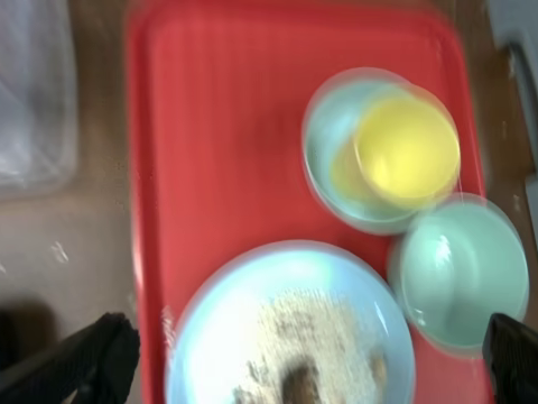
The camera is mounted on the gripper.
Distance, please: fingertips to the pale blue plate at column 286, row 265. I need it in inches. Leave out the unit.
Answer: 7.3
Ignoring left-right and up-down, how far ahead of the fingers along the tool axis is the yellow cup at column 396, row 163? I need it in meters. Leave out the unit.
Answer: 0.186
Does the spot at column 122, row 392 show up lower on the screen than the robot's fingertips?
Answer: yes
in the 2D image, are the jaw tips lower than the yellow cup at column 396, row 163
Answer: yes
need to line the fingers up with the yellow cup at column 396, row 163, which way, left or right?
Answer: right
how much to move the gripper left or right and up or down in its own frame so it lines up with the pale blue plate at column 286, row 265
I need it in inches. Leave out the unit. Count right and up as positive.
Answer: -0.7, -3.7
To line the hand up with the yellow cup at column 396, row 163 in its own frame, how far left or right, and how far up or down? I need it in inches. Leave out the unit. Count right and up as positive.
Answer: 2.5, -0.8
